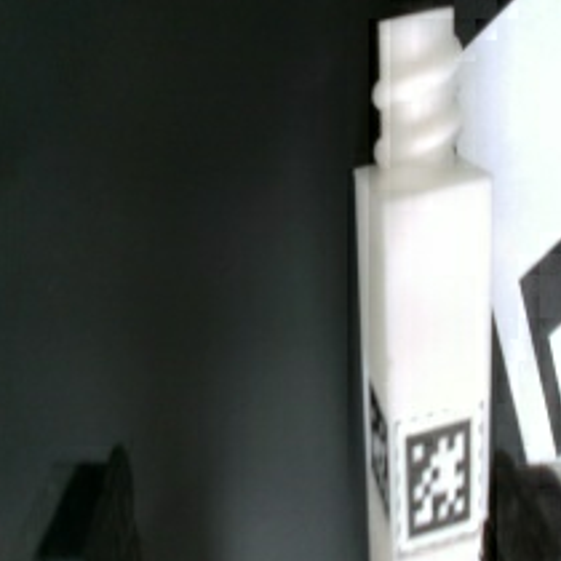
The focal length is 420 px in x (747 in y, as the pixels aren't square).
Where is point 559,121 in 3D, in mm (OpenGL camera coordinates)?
(96, 31, -143)

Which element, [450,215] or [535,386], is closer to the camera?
[450,215]

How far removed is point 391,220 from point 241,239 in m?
0.052

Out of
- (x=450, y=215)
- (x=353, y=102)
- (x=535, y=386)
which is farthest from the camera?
(x=535, y=386)

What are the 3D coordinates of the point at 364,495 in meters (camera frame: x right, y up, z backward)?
(0.032, -0.046, -0.161)

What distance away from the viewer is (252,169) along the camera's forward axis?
137 millimetres

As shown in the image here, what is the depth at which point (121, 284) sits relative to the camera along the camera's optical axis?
140mm

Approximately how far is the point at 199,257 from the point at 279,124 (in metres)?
0.036

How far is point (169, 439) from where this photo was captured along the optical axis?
5.94 inches

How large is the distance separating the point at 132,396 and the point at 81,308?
0.023 m

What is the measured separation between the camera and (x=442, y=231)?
11.3 centimetres

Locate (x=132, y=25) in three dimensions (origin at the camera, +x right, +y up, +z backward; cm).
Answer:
(-4.4, 4.3, -12.7)

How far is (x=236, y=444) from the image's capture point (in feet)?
0.504

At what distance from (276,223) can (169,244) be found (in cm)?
3.5

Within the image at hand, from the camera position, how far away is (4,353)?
0.141 meters

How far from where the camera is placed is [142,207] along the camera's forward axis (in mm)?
137

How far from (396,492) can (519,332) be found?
0.066 m

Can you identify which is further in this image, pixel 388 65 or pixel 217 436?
pixel 217 436

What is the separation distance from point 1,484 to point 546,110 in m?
0.201

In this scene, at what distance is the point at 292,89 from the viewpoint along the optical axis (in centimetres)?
13.4

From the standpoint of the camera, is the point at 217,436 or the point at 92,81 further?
the point at 217,436

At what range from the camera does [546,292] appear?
0.153m

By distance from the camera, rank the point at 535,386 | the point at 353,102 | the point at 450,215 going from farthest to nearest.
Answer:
the point at 535,386 > the point at 353,102 > the point at 450,215
